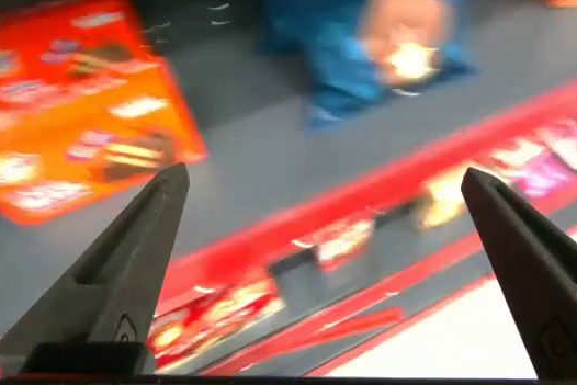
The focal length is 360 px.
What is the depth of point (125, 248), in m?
0.09
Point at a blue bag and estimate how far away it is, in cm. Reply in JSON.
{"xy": [359, 45], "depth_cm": 34.1}
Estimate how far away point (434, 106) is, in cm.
39.9
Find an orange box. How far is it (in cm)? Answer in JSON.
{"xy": [63, 111], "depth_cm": 29.1}
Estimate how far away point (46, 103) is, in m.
0.29
